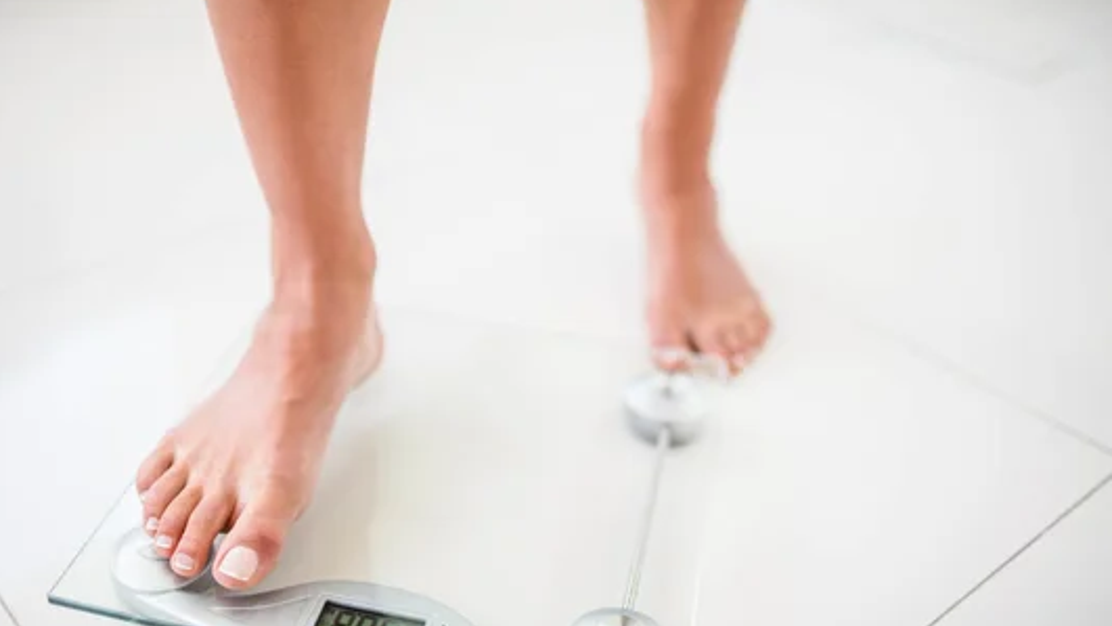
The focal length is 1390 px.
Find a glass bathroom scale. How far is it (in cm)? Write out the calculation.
Pixel: (470, 539)
Edge pixels: (55, 601), (702, 488)
Apparent size = √((702 - 55)² + (601 - 488)²) = 657 px
True size ≈ 30.0 cm
Depth = focal length · true size / apparent size = 1390 · 30.0 / 657 = 63.5 cm
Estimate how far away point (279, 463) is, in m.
0.626
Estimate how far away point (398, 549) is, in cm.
63.4
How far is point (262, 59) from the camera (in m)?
0.583
